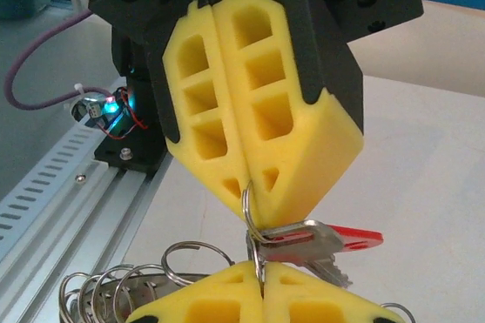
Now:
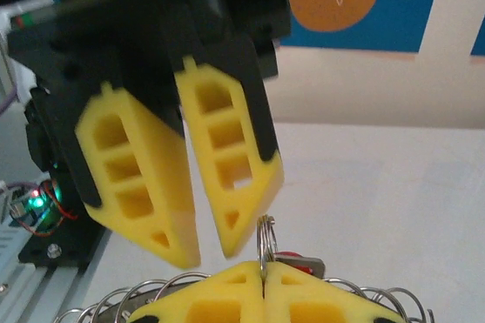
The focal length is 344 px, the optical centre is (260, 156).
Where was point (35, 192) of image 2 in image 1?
[109, 98]
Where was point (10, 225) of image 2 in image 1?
[86, 124]
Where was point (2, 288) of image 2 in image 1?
[80, 178]
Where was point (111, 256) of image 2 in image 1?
[176, 169]
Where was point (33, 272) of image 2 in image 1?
[106, 170]
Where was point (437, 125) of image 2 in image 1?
out of view
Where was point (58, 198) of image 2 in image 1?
[132, 107]
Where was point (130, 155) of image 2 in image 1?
moved
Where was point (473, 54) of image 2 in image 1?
out of view
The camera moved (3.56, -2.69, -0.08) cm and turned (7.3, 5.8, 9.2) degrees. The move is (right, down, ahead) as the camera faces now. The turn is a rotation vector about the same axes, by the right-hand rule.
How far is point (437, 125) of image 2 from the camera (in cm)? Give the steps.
Match in image 1: out of view, so can't triangulate
Estimated depth: about 75.1 cm
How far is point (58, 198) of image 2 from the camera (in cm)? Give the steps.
Match in image 1: (132, 107)
Lens distortion: small
Corrected for the turn = (132, 107) rotated by (-7.3, -5.8, -9.2) degrees = (89, 175)
Shift in x = 89 - 58 = 31 px
Pixels from centre = 89 - 260 = -171 px
Depth = (focal length * move right - pixels from centre * move ahead) / shift = (344 * 3.56 - (-171) * (-0.08)) / 31 = (1224.64 - 13.68) / 31 = 1210.96 / 31 = 39.1 cm
